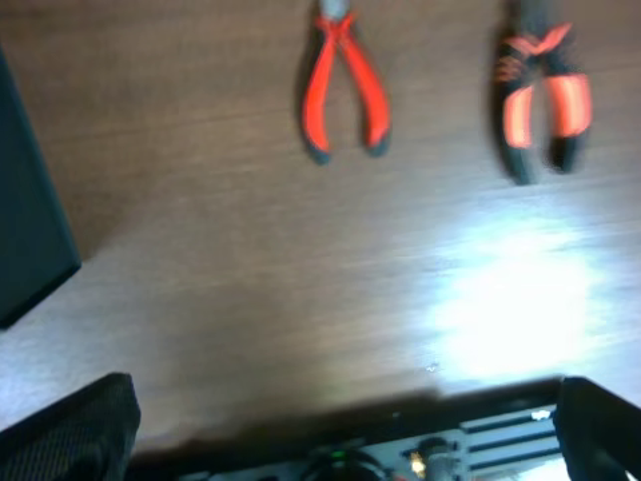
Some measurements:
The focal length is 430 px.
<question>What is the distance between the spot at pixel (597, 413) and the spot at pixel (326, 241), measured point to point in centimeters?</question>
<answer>around 23 cm</answer>
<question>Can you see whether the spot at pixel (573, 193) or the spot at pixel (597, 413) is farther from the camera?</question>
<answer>the spot at pixel (573, 193)</answer>
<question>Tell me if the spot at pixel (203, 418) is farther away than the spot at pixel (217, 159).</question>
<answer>yes</answer>
